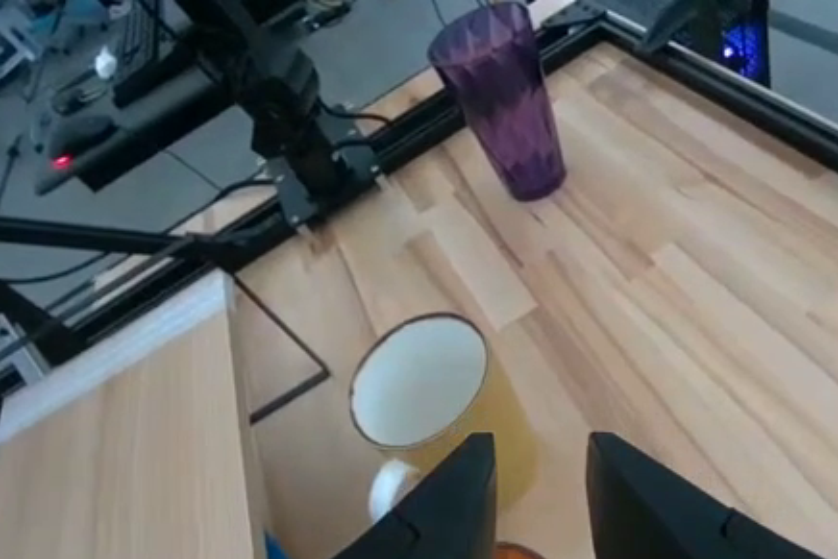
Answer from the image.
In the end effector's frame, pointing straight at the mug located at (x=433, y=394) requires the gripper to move down.
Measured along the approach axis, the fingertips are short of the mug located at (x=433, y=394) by 24 centimeters.
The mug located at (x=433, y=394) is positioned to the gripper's left.
